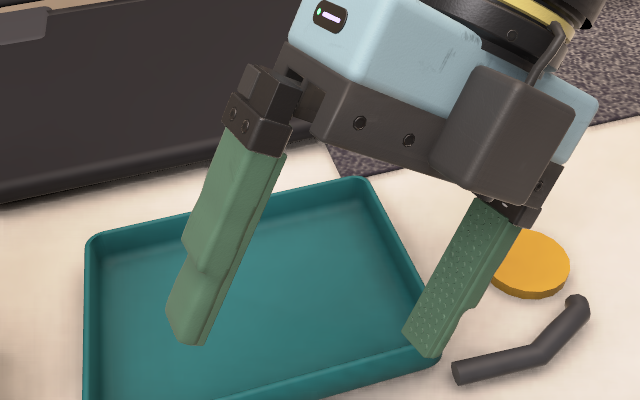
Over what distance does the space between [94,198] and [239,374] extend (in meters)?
0.211

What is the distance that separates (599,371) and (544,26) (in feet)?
0.776

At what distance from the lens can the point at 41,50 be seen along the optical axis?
1.974 feet

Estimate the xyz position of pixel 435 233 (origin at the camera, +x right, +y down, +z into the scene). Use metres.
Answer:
(0.083, 0.024, 0.428)

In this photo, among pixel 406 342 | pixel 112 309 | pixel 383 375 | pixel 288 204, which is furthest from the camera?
pixel 288 204

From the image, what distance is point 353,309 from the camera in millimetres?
377

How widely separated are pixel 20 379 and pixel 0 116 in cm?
25.9

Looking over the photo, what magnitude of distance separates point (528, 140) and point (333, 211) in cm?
26.6

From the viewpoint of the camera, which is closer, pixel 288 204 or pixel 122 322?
pixel 122 322

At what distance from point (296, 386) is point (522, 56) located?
0.208 meters

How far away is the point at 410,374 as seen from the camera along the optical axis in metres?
0.347

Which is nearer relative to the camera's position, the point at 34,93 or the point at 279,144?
the point at 279,144

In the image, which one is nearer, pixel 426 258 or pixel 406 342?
pixel 406 342

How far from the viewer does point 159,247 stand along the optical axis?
42.2 centimetres

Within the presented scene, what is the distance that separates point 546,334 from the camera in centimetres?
34.4

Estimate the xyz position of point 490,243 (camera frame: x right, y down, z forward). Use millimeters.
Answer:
(73, 19, 256)

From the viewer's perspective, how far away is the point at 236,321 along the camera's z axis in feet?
1.229

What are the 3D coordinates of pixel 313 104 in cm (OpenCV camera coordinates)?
(-0.2, -3.1, 19.3)

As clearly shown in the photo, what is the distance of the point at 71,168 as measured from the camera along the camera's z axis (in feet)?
1.510

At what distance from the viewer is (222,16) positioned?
2.089 ft

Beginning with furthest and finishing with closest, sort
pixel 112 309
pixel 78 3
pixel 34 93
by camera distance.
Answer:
1. pixel 78 3
2. pixel 34 93
3. pixel 112 309

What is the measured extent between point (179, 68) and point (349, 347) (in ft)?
1.085

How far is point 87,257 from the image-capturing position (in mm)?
387
